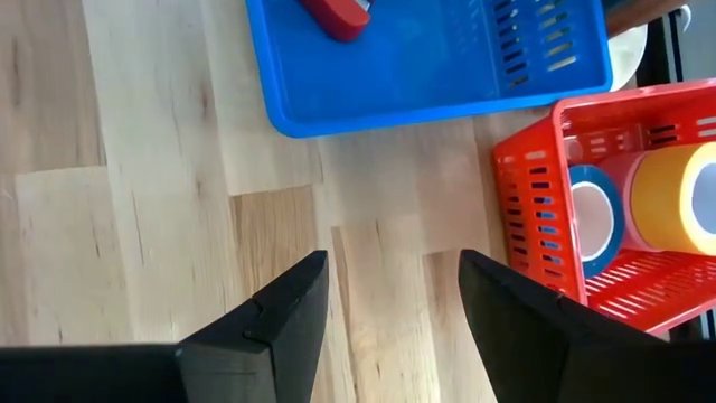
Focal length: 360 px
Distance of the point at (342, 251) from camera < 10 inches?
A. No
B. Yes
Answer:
B
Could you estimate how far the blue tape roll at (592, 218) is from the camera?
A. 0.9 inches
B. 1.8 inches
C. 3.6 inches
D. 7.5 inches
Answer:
D
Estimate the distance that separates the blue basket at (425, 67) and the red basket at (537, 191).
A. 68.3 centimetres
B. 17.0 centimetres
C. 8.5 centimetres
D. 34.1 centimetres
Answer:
C
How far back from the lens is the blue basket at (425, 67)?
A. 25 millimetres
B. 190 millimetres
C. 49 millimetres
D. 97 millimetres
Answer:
B
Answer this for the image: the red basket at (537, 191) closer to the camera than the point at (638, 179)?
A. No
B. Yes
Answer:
B
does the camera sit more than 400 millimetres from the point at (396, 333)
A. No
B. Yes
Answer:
A
